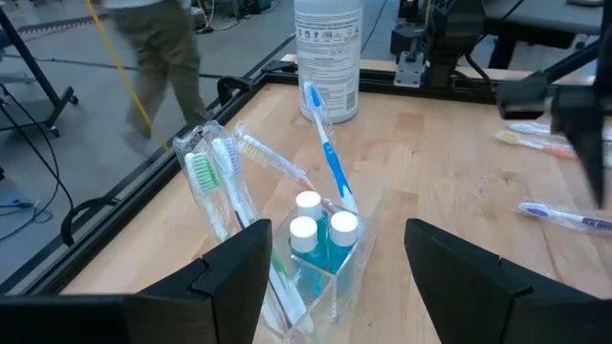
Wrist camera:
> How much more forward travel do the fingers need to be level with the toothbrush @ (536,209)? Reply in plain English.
Ignoring sideways offset, the toothbrush @ (536,209) is ahead of the fingertips along the gripper's axis by 0.234 metres.
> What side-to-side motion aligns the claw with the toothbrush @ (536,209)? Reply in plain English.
The lateral move that lines the hand up with the toothbrush @ (536,209) is 0.261 metres right.
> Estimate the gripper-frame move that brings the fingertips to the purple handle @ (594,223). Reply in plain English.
In the end effector's own frame, reaching the purple handle @ (594,223) takes a move of 0.316 metres right, 0.116 metres down and 0.215 metres forward.
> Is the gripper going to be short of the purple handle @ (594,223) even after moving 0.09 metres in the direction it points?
Yes
